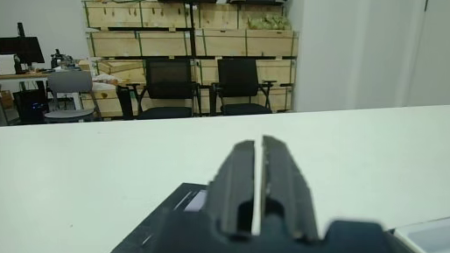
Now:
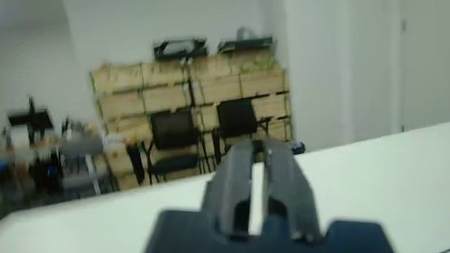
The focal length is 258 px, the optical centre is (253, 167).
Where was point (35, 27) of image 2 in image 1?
out of view
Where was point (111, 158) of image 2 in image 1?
[100, 98]
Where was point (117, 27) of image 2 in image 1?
out of view
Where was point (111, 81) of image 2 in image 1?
[107, 16]
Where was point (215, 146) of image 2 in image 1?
[211, 103]
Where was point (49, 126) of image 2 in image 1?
[38, 56]
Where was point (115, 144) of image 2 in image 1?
[105, 85]
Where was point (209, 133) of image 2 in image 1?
[207, 88]
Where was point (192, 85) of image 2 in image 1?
[194, 33]
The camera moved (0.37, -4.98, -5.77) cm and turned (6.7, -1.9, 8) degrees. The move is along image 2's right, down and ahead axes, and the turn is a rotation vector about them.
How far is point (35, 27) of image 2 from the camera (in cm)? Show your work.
Same point in image 1: out of view, so can't triangulate
Estimated depth ≈ 300.2 cm
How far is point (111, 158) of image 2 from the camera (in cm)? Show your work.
Same point in image 1: (100, 98)
Lens distortion: small
Corrected for the turn = (100, 98) rotated by (-6.7, 1.9, -8) degrees = (108, 151)
Shift in y = 151 - 158 = -7 px, too small to triangulate
Estimated depth ≈ 259.2 cm
